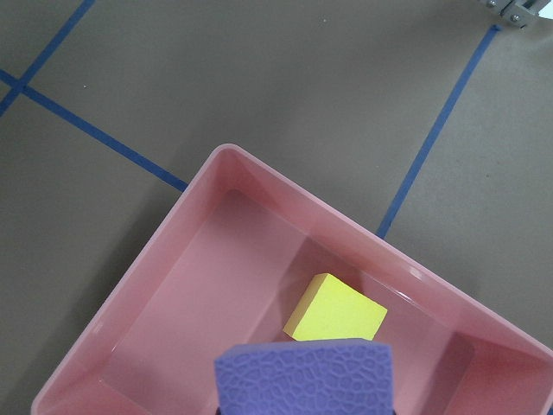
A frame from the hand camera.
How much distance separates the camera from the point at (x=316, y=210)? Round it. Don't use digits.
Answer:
Thirty-three centimetres
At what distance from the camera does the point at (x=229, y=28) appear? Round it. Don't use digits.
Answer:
Forty-four centimetres
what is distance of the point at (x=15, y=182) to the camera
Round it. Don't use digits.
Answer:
Forty centimetres
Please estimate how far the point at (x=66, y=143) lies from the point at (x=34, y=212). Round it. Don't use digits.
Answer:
Eight centimetres
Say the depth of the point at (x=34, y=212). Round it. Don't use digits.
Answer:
Forty centimetres
